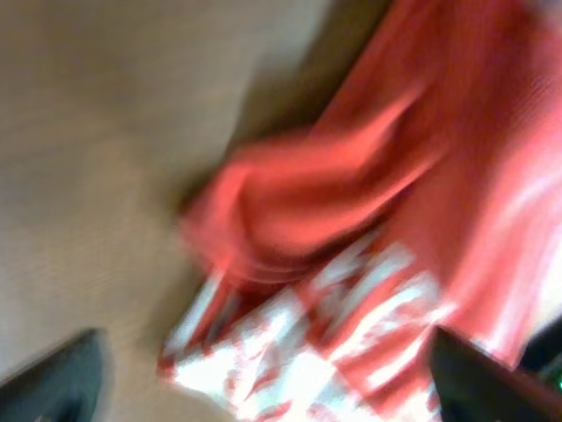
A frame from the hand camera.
To be in line with the cloth at [375, 224], the fingertips should slide 4.1cm right.
Only counting the approach direction, the cloth at [375, 224] is forward of the fingertip plane by 5.6cm.
